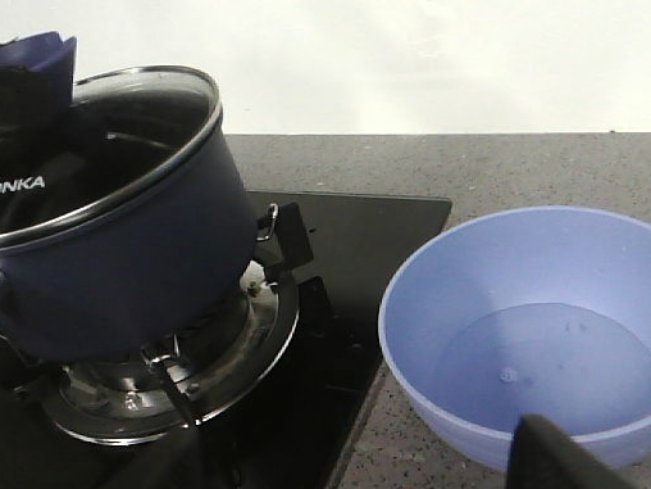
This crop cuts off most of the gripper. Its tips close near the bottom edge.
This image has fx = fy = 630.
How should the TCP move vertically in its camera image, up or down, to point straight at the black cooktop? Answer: down
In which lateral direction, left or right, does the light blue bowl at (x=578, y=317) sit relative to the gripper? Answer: right
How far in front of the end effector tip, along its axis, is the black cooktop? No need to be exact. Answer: 8 inches
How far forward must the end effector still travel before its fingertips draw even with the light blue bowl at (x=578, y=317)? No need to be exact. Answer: 8 inches
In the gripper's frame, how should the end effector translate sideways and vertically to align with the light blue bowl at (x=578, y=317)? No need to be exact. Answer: right 4 inches; down 2 inches
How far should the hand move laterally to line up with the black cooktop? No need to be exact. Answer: left 8 inches
